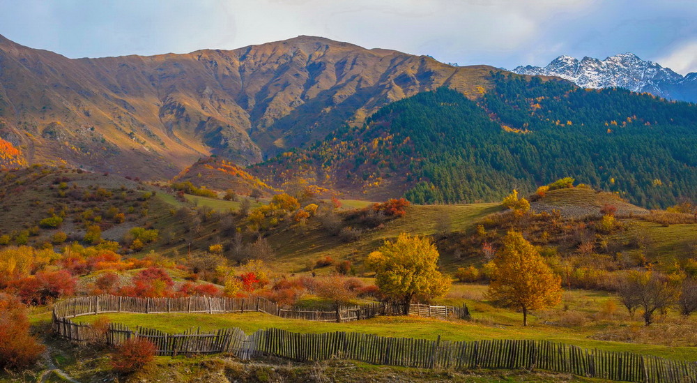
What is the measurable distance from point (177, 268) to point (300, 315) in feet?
119

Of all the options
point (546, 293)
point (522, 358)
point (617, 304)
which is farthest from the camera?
point (617, 304)

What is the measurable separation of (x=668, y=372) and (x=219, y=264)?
218ft

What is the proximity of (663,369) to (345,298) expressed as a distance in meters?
36.6

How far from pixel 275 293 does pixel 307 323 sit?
20614 mm

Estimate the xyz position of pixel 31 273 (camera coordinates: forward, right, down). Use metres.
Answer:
(59.94, -45.98, 11.84)

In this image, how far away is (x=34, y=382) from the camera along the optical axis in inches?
834

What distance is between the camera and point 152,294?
43.4 metres

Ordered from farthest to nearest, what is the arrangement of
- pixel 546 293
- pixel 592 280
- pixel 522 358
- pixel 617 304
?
pixel 592 280
pixel 617 304
pixel 546 293
pixel 522 358

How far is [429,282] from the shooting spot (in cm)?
4691

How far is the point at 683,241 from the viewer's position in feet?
233

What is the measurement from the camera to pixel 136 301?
36.5m

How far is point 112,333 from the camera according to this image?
80.9 feet

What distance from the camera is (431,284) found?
47.1m

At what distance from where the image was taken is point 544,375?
65.4ft

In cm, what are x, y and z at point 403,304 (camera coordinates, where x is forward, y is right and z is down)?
(4556, 604, 1246)

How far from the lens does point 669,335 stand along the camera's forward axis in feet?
93.4

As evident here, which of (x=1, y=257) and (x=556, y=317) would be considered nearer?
(x=556, y=317)

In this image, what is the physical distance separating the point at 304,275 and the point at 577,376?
62.9 metres

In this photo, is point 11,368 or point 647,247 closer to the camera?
point 11,368

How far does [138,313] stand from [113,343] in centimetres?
1219

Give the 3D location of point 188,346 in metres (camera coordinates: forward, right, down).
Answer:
(23.73, -9.19, 8.89)

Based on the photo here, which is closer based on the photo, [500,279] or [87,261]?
[500,279]
